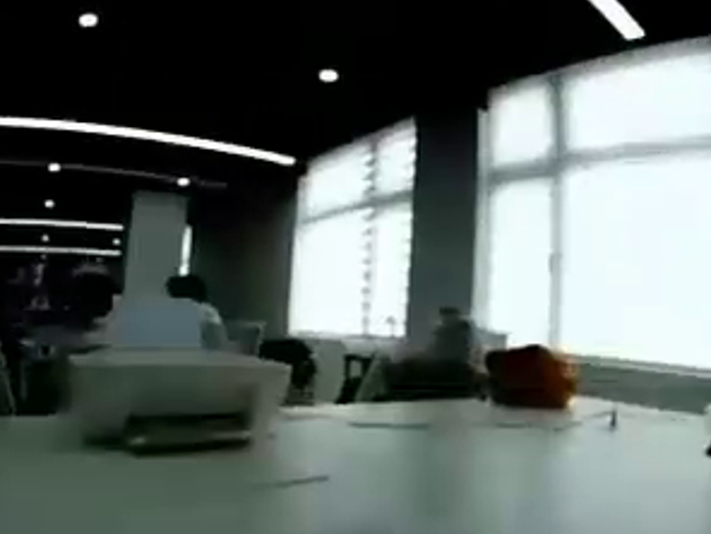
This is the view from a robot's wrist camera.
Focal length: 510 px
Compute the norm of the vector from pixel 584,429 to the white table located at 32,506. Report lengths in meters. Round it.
approx. 1.3 meters

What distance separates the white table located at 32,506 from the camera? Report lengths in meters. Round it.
approx. 0.5 meters

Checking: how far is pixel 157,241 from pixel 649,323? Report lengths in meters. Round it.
approx. 5.1 meters

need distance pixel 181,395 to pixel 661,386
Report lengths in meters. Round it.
approx. 2.2 meters

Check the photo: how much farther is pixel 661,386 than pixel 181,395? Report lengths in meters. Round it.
approx. 1.2 meters

